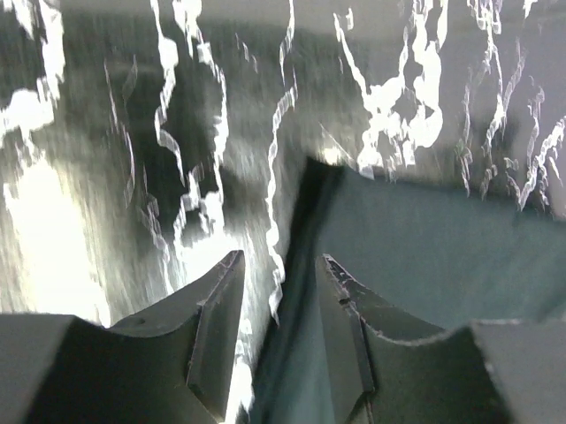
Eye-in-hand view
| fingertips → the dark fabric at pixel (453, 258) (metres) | 0.126 |
